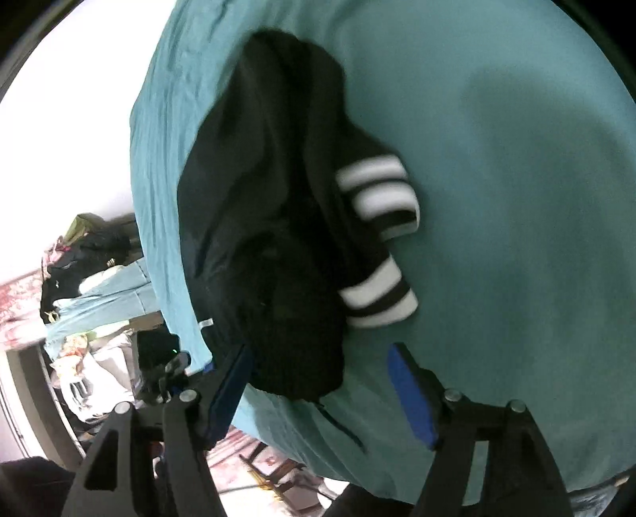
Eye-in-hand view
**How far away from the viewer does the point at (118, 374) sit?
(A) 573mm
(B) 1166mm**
(B)

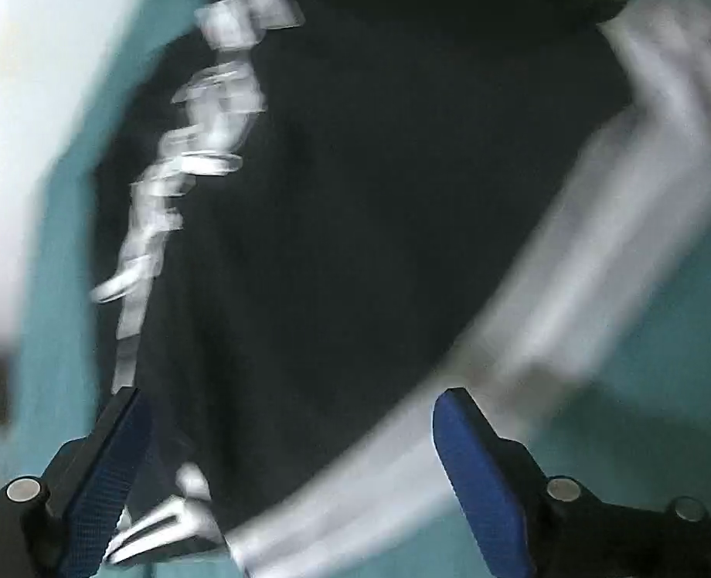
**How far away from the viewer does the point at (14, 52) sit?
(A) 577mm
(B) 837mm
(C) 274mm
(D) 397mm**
(B)

